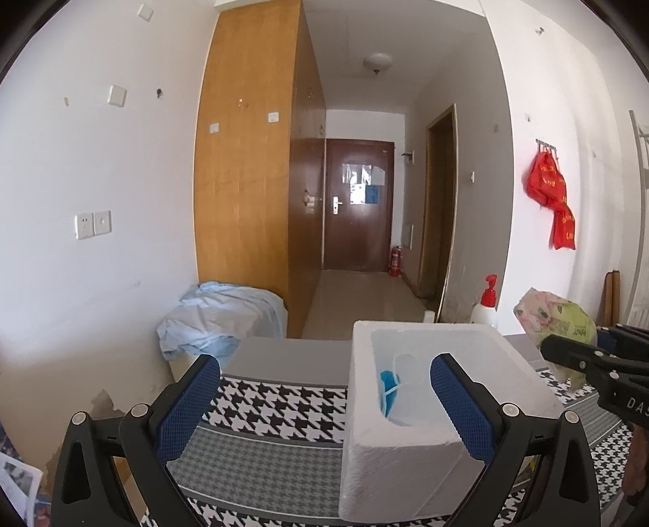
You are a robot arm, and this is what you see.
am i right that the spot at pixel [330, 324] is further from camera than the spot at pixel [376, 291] No.
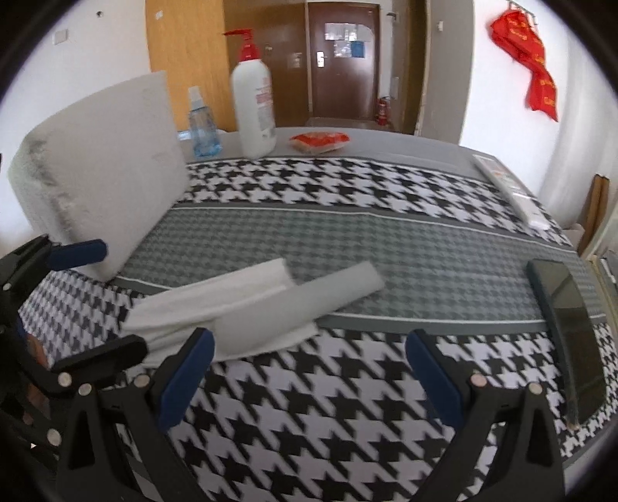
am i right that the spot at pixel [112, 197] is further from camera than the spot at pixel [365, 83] No.
